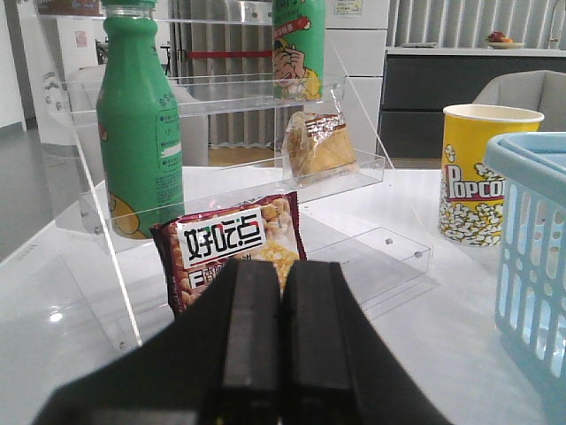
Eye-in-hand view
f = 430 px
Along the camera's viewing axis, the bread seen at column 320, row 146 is 49.5cm out.
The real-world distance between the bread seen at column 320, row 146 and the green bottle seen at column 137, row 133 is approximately 21.6cm.
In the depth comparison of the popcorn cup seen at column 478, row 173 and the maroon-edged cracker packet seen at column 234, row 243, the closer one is the maroon-edged cracker packet.
